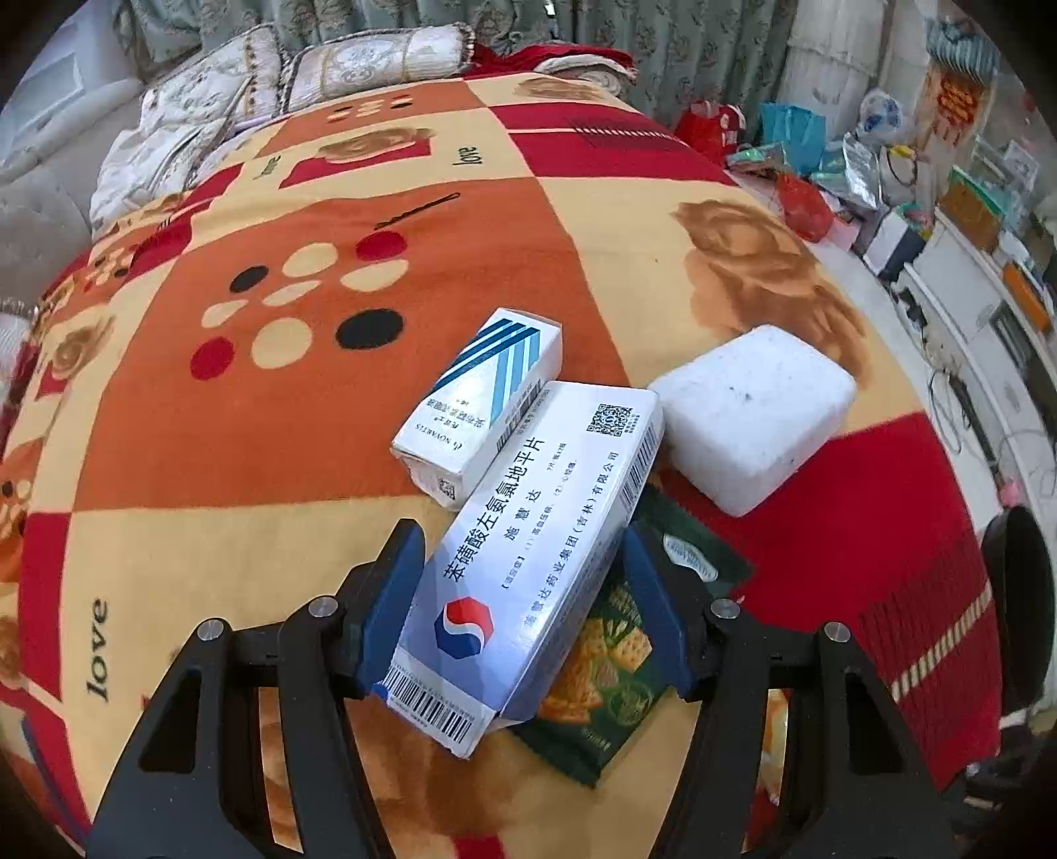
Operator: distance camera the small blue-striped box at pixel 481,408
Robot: Looks like 13.0 cm.
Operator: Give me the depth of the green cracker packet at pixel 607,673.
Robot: Depth: 10.5 cm.
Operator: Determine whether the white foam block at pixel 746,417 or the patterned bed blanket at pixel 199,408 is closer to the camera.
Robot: The white foam block sits closer.
